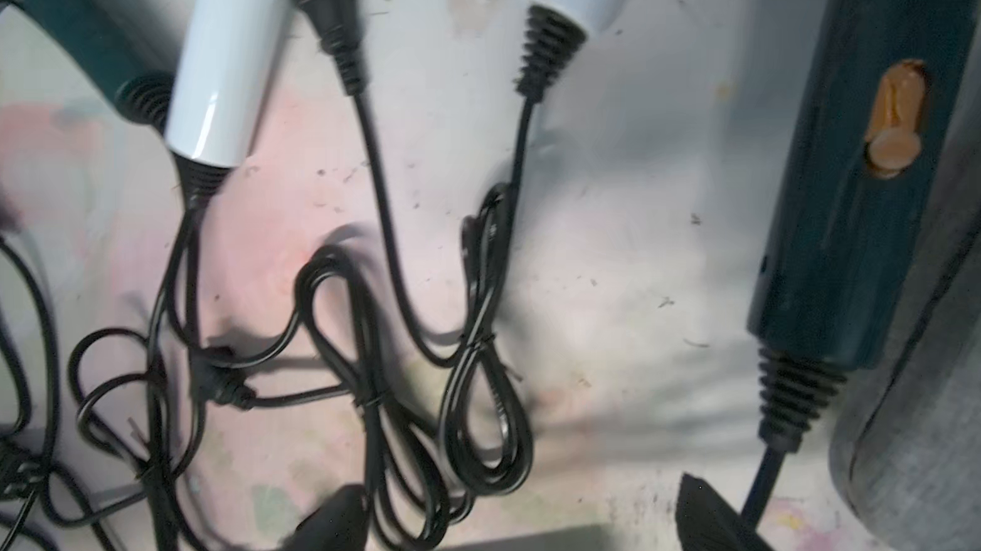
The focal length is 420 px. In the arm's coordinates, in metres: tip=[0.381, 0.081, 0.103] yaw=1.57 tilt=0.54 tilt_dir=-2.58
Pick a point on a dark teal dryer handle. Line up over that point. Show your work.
Dark teal dryer handle: at (867, 130)
Where the gripper would land: (573, 381)
Error right in the image ≈ 0.080 m
Error up in the image ≈ 0.081 m
Image right, in the arm's axes = (cos(yaw), sin(yaw)) = (cos(1.57), sin(1.57)) = (0.001, 1.000)
Image up, in the arm's axes = (-sin(yaw), cos(yaw)) = (-1.000, 0.001)
Move = error right × image right + error up × image up = 0.080 × (0.001, 1.000) + 0.081 × (-1.000, 0.001) = (-0.081, 0.080) m
Goal = tip + move = (0.381, 0.081) + (-0.081, 0.080) = (0.300, 0.161) m
Distance to move = √((-0.081)² + 0.080²) = 0.114 m
Lined up before the move (within 0.02 m)? 0.114 ≥ 0.02, so no
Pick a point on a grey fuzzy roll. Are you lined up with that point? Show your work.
Grey fuzzy roll: at (977, 421)
Where the gripper would land: (573, 381)
Error right in the image ≈ 0.112 m
Error up in the image ≈ 0.011 m (as if seen from straight overhead; perspective puts the point's pixel below the landing spot)
Image right, in the arm's axes = (cos(yaw), sin(yaw)) = (cos(1.57), sin(1.57)) = (0.001, 1.000)
Image up, in the arm's axes = (-sin(yaw), cos(yaw)) = (-1.000, 0.001)
Move = error right × image right + error up × image up = 0.112 × (0.001, 1.000) + 0.011 × (-1.000, 0.001) = (-0.011, 0.112) m
Goal = tip + move = (0.381, 0.081) + (-0.011, 0.112) = (0.370, 0.193) m
Distance to move = √((-0.011)² + 0.112²) = 0.113 m
Lined up (within 0.02 m)? 0.113 ≥ 0.02, so no
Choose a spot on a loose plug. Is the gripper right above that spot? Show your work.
Loose plug: at (331, 7)
Where the gripper would land: (573, 381)
Error right in the image ≈ -0.106 m
Error up in the image ≈ 0.151 m
Image right, in the arm's axes = (cos(yaw), sin(yaw)) = (cos(1.57), sin(1.57)) = (0.001, 1.000)
Image up, in the arm's axes = (-sin(yaw), cos(yaw)) = (-1.000, 0.001)
Move = error right × image right + error up × image up = -0.106 × (0.001, 1.000) + 0.151 × (-1.000, 0.001) = (-0.151, -0.106) m
Goal = tip + move = (0.381, 0.081) + (-0.151, -0.106) = (0.230, -0.025) m
Distance to move = √((-0.151)² + (-0.106)²) = 0.184 m
Lined up (within 0.02 m)? 0.184 ≥ 0.02, so no
